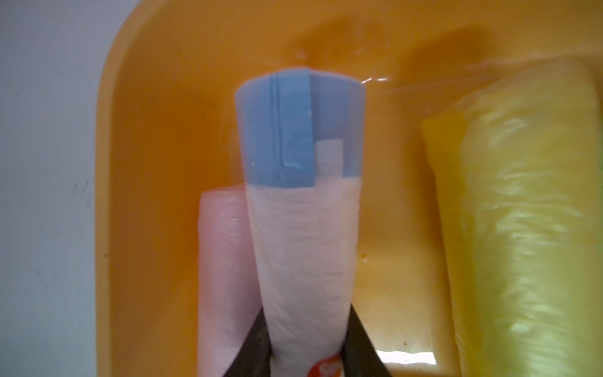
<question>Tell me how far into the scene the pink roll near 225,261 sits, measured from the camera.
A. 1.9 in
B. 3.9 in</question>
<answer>B</answer>
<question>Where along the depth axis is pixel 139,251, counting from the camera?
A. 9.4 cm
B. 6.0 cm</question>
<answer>A</answer>
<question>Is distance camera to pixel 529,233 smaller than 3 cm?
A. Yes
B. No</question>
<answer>B</answer>
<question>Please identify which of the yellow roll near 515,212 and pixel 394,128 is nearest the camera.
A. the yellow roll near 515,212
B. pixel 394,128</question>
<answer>A</answer>
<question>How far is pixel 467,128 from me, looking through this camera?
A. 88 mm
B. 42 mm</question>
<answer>A</answer>
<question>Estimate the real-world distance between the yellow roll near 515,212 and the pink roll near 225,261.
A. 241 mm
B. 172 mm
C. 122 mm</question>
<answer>C</answer>
